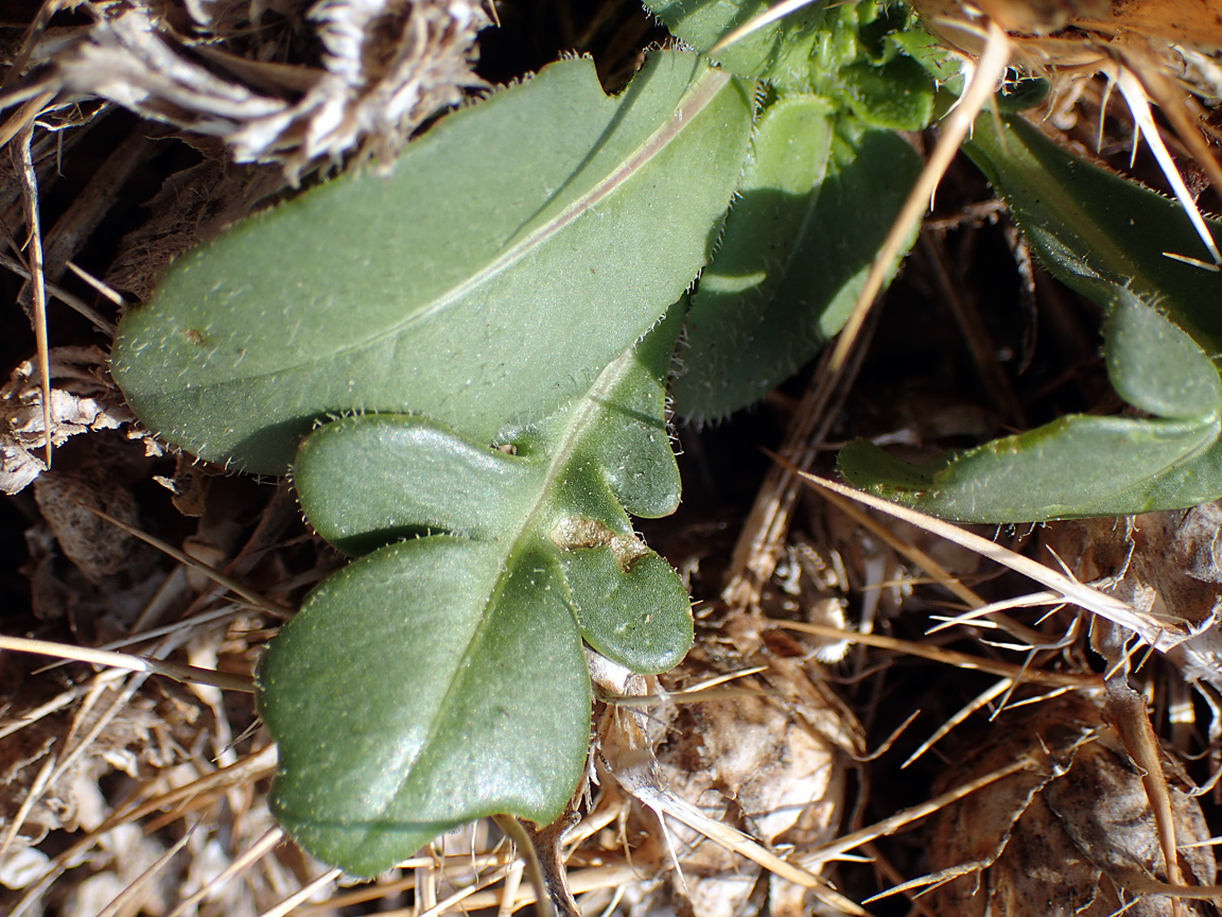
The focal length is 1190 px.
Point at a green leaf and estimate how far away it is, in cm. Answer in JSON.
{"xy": [450, 267], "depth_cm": 7.4}
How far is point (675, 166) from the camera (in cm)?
8.3
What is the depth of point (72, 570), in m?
0.097
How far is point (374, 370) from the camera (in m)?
0.076
